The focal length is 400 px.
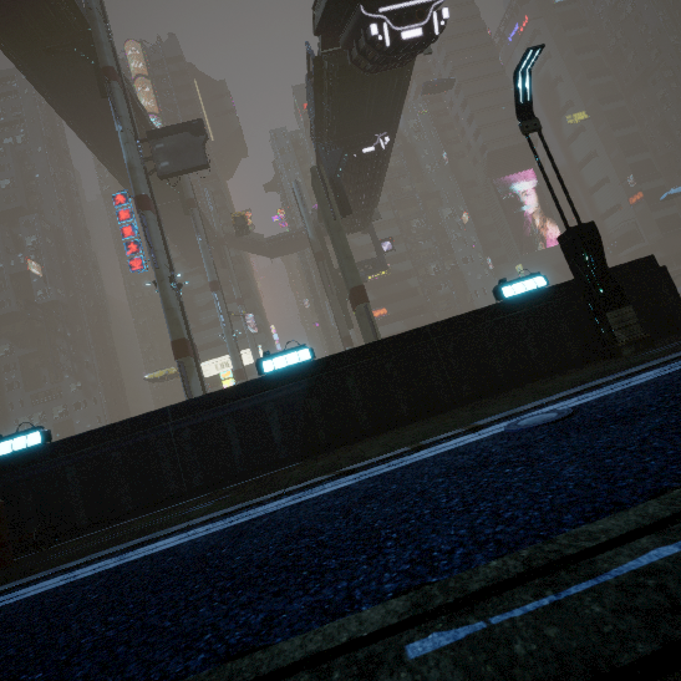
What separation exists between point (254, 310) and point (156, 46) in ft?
168

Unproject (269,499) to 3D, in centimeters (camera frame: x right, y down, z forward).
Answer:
(-91, 205, 514)

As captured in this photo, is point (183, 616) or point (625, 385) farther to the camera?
point (625, 385)

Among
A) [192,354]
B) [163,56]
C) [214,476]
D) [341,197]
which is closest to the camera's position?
[214,476]

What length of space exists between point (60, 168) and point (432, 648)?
97.0 m

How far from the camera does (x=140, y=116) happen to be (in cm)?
3478

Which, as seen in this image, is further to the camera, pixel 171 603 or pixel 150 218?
pixel 150 218

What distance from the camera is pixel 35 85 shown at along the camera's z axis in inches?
1160

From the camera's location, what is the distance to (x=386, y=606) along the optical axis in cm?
164

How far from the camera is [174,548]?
407 centimetres

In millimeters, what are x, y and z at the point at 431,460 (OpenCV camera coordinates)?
(974, 1277, 4254)

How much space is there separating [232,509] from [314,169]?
22.8 m

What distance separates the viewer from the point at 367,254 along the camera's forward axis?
63.6m

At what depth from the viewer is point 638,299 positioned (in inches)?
367

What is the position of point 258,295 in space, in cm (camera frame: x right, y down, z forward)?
(-1530, -839, 7443)

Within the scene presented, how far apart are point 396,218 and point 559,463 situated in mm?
67930

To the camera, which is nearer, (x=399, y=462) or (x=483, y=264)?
(x=399, y=462)

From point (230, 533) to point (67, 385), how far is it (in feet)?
237

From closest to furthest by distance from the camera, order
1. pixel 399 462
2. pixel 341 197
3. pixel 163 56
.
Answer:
pixel 399 462 < pixel 341 197 < pixel 163 56

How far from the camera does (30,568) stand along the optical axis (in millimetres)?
5974

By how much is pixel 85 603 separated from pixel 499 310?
29.1 feet

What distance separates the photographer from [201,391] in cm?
2221

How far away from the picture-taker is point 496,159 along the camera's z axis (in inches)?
2640
